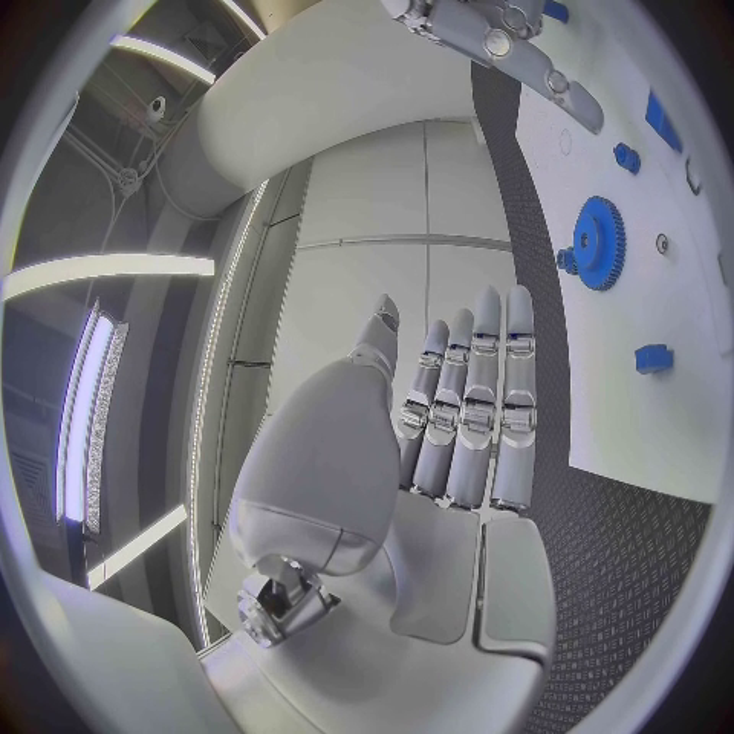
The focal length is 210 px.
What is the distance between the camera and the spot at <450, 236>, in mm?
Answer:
829 mm
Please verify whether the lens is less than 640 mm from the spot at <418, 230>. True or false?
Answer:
false
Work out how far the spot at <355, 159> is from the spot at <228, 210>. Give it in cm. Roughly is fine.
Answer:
93 cm
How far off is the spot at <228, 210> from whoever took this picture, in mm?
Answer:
1117 mm
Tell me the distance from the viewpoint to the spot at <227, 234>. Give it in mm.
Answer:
1073 mm
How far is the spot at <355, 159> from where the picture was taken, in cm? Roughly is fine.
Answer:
101 cm
